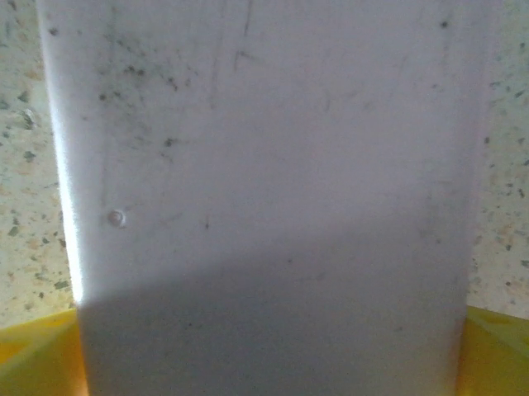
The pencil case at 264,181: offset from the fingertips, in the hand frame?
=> Relative to the jaws and in their own frame, the pencil case at 264,181 is 0.2 cm to the left, 4.5 cm up and 0.4 cm back.
